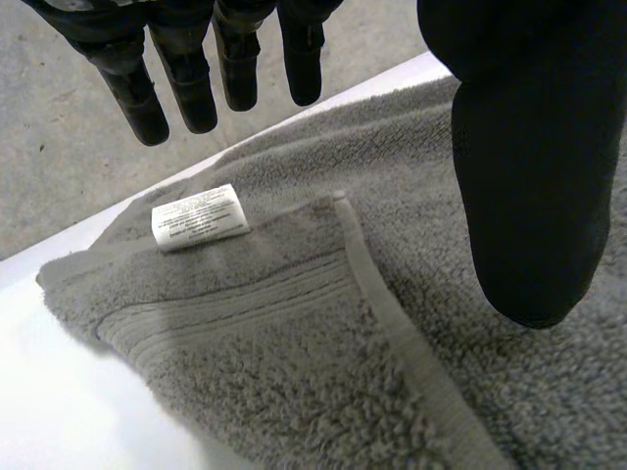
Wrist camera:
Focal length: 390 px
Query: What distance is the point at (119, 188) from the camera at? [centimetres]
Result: Roughly 52.0 cm
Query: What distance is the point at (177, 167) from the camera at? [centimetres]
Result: Roughly 54.9 cm
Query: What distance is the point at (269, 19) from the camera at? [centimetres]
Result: Roughly 55.8 cm
